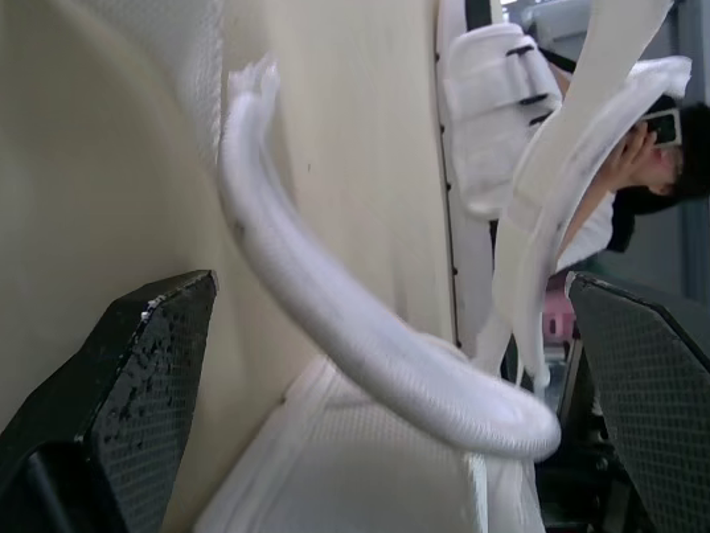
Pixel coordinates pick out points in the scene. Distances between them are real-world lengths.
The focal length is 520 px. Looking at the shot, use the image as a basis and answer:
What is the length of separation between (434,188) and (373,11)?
0.106 m

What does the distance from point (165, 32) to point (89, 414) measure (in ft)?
0.176

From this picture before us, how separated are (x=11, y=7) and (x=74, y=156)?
0.069 feet

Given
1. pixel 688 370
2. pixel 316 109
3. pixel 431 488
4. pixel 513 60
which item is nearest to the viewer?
pixel 688 370

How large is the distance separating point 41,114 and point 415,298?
19.3 cm

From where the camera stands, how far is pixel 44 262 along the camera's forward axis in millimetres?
74

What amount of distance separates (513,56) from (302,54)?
0.179 metres

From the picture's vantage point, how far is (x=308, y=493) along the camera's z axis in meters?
0.099

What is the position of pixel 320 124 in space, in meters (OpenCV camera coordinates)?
(-0.011, -0.044, 0.160)

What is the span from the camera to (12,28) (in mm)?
68

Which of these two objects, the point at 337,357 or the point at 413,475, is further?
the point at 413,475

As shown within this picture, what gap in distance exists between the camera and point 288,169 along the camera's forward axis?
0.141 m

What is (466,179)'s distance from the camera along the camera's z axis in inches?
11.91

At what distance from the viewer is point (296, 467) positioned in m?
0.105

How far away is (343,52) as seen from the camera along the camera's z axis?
179mm

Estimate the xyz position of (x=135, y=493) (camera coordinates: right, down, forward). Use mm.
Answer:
(-28, 29, 66)

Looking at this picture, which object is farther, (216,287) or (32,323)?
(216,287)

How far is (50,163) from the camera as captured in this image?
0.242 feet

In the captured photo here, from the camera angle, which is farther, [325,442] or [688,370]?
[325,442]

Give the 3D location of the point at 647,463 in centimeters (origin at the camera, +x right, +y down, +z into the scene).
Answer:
(4.3, 2.9, 7.7)

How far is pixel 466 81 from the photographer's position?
0.959 feet

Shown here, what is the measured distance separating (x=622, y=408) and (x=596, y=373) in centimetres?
1.0

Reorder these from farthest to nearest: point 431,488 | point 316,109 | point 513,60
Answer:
1. point 513,60
2. point 316,109
3. point 431,488
